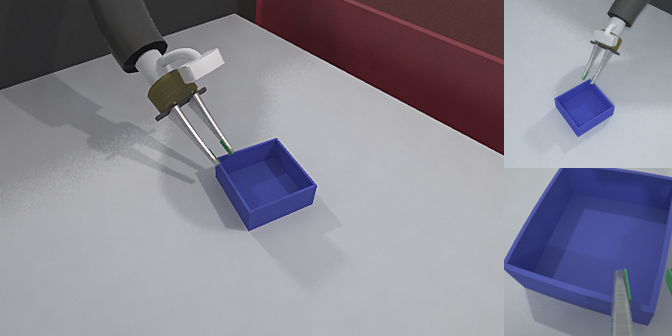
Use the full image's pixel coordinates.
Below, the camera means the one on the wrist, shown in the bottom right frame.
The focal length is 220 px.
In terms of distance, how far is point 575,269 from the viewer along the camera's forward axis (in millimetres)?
194

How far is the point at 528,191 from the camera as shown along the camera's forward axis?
261 mm

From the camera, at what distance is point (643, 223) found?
20.5 cm

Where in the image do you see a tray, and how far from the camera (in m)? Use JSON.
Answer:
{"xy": [597, 237], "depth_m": 0.206}

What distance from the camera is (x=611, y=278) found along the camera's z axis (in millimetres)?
184

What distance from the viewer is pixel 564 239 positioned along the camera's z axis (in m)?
0.211

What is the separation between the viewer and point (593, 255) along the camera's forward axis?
19.7 cm

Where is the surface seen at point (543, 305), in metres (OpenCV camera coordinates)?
(-0.039, 0.047, 0.185)

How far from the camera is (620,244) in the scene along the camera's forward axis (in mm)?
198

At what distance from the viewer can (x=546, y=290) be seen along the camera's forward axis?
16.8cm

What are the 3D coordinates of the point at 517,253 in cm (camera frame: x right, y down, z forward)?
(-5.7, 0.2, 17.0)
